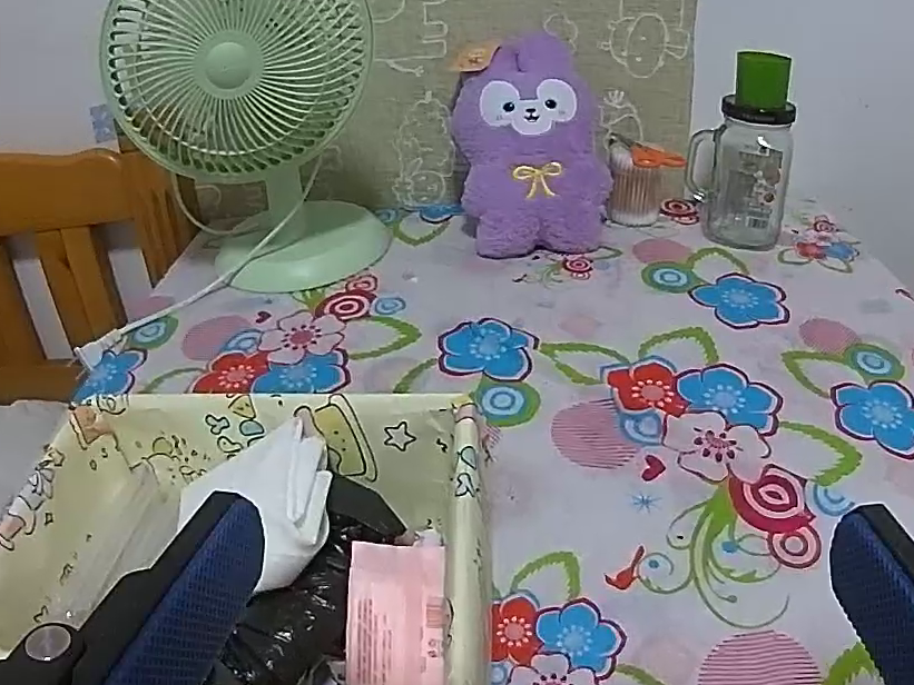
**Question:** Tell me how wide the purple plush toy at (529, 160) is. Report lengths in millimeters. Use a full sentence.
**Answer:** The width of the purple plush toy at (529, 160) is 122 mm.

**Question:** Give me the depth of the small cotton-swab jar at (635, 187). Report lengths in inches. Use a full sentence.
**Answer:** The distance from the camera to the small cotton-swab jar at (635, 187) is 26.6 in.

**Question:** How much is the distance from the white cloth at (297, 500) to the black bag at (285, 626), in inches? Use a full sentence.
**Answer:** In the real scene, the white cloth at (297, 500) and the black bag at (285, 626) are separated by 2.0 in, point to point.

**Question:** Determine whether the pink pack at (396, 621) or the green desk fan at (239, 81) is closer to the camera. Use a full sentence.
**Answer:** The pink pack at (396, 621) and the green desk fan at (239, 81) differ in depth, and the closer of them is the pink pack.

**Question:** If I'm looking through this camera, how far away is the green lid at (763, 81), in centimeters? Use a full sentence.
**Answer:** The range from the camera to the green lid at (763, 81) is 58.2 cm.

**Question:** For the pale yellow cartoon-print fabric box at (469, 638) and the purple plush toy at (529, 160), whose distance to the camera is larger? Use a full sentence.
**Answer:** Comparing the purple plush toy at (529, 160) and the pale yellow cartoon-print fabric box at (469, 638), the more distant object is the purple plush toy.

